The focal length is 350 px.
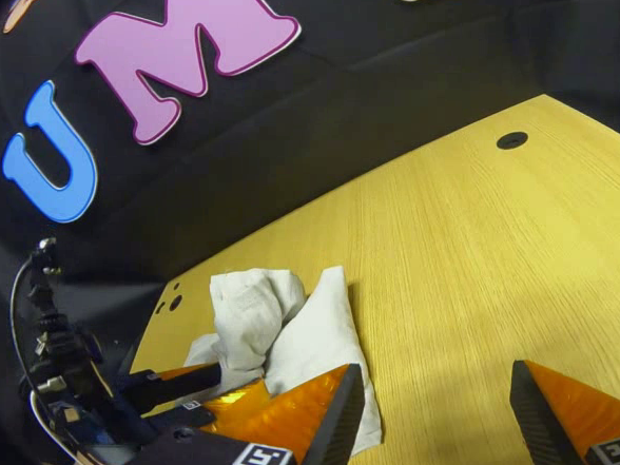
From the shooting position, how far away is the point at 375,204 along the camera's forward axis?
557 mm

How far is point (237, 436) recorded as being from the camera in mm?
96

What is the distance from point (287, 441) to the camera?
0.092 metres

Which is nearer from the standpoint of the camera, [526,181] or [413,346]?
[413,346]

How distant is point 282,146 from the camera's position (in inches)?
24.95

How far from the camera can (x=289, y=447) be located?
0.088 meters

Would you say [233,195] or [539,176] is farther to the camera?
[233,195]

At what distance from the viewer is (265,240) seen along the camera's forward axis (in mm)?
722

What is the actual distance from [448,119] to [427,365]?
52.8 cm

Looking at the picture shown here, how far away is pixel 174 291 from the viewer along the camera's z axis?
0.889m

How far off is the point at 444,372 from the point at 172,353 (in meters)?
0.596

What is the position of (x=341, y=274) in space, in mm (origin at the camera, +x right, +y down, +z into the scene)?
(38, 60, 419)

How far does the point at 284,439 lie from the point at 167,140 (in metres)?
0.648

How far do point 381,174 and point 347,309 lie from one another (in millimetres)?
361

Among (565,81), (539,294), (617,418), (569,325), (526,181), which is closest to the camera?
(617,418)

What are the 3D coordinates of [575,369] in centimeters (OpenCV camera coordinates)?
(18.2, 12.1, 17.1)

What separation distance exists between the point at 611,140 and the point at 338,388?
0.493 m

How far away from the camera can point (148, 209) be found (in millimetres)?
748

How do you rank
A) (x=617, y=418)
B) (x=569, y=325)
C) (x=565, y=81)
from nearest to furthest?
(x=617, y=418), (x=569, y=325), (x=565, y=81)

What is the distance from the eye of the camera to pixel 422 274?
14.41 inches

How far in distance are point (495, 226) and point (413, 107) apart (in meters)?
0.342

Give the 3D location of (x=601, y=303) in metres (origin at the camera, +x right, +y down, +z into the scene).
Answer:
(0.227, 0.070, 0.190)

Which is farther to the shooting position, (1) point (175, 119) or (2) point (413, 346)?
(1) point (175, 119)
